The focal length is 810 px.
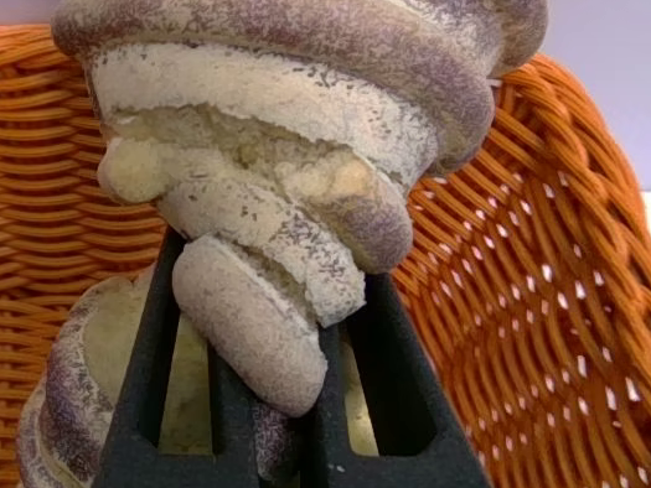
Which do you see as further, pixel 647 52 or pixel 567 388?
pixel 647 52

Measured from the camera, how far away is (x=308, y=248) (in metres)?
0.10

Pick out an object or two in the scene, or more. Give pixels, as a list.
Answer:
- spiral bread [309, 35]

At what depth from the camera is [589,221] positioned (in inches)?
7.64

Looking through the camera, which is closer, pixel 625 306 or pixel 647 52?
pixel 625 306

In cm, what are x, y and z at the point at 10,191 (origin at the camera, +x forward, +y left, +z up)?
(21.5, 8.8, 1.5)

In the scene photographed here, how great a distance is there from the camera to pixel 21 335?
23.5cm

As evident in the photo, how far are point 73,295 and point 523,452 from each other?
0.14m

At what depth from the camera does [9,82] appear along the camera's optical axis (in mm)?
192

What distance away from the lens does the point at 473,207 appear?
0.23 metres

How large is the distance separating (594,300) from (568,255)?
1.4cm

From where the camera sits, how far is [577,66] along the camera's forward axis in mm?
248

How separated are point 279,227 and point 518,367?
12.8 centimetres

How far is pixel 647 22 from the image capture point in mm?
235

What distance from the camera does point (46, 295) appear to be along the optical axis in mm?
242

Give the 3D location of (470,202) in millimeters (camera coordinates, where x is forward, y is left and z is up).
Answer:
(228, -38, 11)

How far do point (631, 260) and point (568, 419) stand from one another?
3.8 cm

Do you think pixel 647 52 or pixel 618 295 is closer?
pixel 618 295
